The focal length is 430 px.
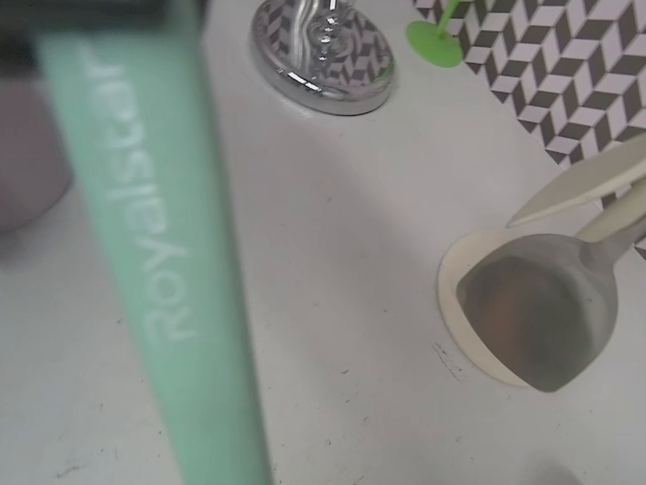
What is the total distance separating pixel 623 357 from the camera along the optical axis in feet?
1.261

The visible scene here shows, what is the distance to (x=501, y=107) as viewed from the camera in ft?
1.752

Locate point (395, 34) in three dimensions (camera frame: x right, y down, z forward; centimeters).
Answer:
(9.3, -23.7, 55.4)

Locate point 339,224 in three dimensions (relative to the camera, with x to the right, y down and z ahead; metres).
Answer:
(0.017, -0.013, 0.377)

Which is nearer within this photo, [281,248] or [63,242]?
[63,242]

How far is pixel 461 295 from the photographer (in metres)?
0.320

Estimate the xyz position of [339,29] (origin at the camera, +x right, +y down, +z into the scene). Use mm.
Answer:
(22, -217, 501)

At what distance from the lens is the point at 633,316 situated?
1.359 feet

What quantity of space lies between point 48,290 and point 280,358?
0.151 metres

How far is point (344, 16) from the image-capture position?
1.676 ft

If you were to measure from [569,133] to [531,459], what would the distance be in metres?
0.341

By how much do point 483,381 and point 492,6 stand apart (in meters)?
0.403

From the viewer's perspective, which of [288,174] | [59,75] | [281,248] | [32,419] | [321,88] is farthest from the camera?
[321,88]

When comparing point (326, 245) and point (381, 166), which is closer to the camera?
point (326, 245)

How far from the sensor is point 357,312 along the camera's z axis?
334 mm

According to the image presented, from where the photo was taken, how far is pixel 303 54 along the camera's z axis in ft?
1.521

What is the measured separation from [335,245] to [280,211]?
54 millimetres

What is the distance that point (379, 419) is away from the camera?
0.953ft

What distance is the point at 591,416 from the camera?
343 mm

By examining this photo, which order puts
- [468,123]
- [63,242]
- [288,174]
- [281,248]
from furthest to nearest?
[468,123] → [288,174] → [281,248] → [63,242]

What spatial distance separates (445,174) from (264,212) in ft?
0.656

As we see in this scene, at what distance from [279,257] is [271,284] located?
2.4 centimetres

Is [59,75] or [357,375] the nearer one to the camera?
[59,75]
